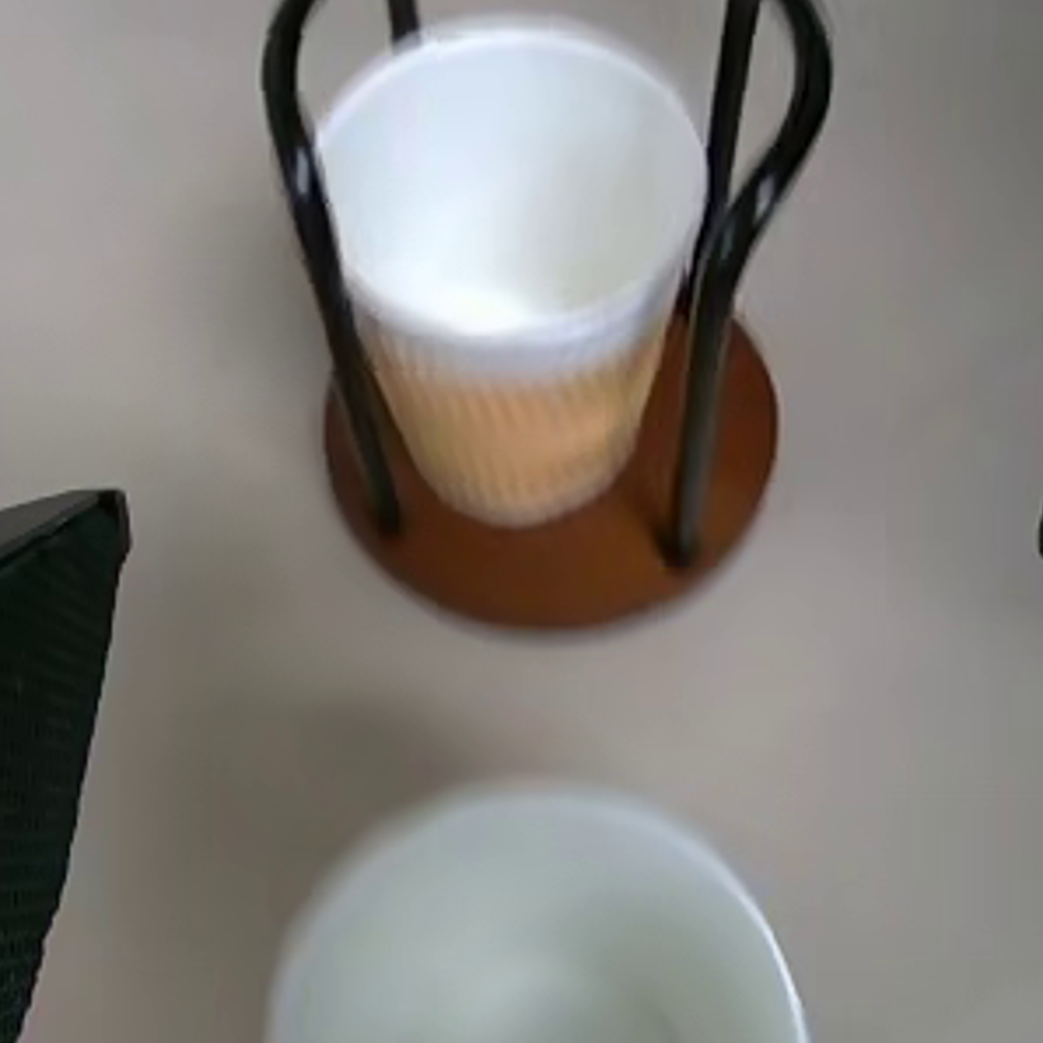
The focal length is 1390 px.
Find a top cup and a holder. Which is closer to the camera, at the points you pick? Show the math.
Top cup: at (512, 162), depth ~ 27.5 cm
Holder: at (628, 551), depth ~ 30.6 cm
Compare the depths: 27.5 < 30.6
Closer to the camera: top cup
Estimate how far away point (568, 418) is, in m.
0.257
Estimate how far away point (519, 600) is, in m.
0.304
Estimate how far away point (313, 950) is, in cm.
20.4
